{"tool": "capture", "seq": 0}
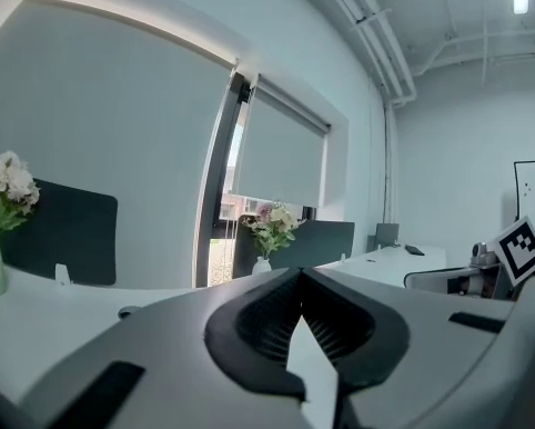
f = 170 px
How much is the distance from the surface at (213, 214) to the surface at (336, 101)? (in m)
1.058
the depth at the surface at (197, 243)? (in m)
0.752
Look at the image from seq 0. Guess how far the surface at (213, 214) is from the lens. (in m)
0.791
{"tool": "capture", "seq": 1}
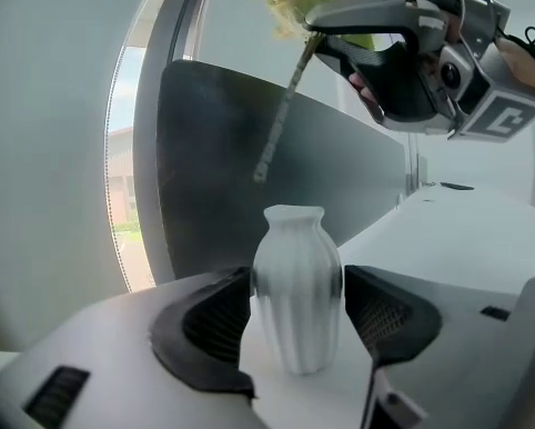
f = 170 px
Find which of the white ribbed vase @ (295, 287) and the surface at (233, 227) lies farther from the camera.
surface at (233, 227)
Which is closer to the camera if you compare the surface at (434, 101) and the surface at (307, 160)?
surface at (434, 101)
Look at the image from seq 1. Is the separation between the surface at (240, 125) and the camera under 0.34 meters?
Yes.
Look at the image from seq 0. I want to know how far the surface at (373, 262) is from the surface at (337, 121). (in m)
1.021
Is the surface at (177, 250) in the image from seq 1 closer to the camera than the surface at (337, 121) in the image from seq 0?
Yes.
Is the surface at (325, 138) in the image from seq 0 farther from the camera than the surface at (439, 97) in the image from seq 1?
Yes.
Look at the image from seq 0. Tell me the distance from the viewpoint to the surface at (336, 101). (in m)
0.916
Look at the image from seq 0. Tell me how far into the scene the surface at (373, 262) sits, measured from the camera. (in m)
0.913
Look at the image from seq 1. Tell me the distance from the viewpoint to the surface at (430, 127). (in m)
0.083
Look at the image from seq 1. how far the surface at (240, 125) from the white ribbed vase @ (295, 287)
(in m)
0.134
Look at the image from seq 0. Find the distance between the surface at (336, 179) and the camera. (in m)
1.072
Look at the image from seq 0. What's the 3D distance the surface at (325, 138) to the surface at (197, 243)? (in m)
1.106
